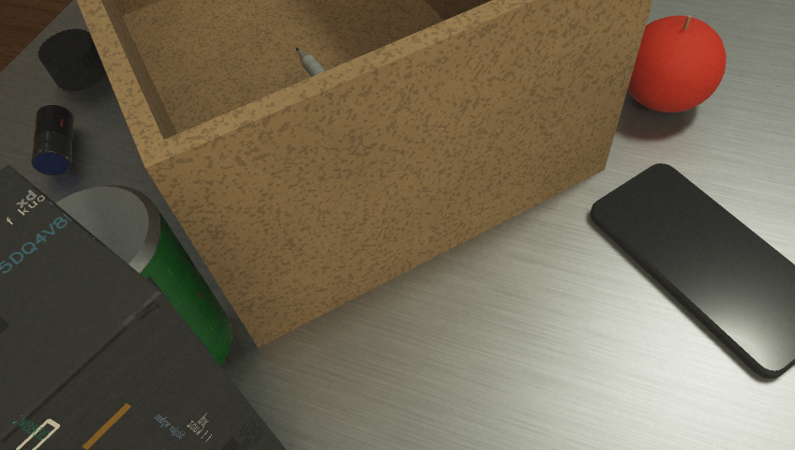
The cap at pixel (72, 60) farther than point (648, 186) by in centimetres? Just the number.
9.1

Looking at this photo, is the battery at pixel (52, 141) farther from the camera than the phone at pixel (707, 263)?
Yes.

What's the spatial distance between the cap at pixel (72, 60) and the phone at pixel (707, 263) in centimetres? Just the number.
49.0

